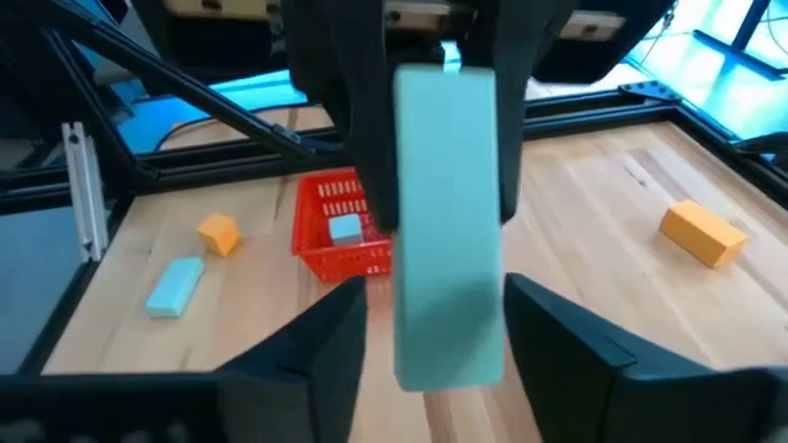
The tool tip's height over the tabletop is 8.6 inches.
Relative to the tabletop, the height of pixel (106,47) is 7.0 inches.
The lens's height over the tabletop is 12.1 inches.
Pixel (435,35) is 10.0 inches above the tabletop.
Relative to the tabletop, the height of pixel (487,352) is 7.9 inches.
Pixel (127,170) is 1.5 inches above the tabletop.
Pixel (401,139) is 9.7 inches above the tabletop.
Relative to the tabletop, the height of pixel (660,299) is 0.0 inches.
